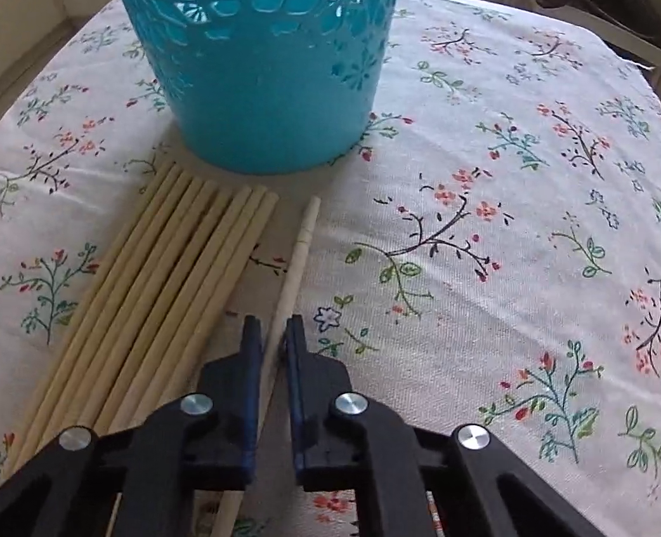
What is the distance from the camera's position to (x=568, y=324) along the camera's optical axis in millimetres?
134

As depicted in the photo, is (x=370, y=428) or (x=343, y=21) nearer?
(x=370, y=428)

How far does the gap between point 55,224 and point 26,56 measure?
1371 mm

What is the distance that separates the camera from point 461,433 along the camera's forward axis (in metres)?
0.072

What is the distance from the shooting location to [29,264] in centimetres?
13.5

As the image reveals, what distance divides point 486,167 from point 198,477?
0.559 feet

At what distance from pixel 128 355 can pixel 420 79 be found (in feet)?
0.675

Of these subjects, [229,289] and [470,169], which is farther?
[470,169]

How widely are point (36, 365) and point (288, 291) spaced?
4.04 inches

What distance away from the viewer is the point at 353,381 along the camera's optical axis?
0.123 metres

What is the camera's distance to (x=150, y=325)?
4.95 inches

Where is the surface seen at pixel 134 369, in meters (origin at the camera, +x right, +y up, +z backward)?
(-0.066, -0.036, -0.118)

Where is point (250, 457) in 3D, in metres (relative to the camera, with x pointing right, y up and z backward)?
(-0.015, -0.038, -0.070)

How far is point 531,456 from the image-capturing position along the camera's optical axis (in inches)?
4.32

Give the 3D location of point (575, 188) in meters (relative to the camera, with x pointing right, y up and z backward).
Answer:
(0.127, 0.037, -0.169)

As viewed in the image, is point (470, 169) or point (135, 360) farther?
point (470, 169)

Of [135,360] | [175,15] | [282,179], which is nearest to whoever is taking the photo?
[175,15]

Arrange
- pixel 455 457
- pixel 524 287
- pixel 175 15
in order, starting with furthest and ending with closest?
pixel 524 287
pixel 175 15
pixel 455 457

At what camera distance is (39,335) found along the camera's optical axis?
12.0 cm

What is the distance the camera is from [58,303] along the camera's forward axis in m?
0.128

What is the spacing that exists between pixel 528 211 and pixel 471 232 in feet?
0.114

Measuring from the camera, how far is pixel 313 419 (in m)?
0.079

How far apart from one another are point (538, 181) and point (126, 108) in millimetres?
223
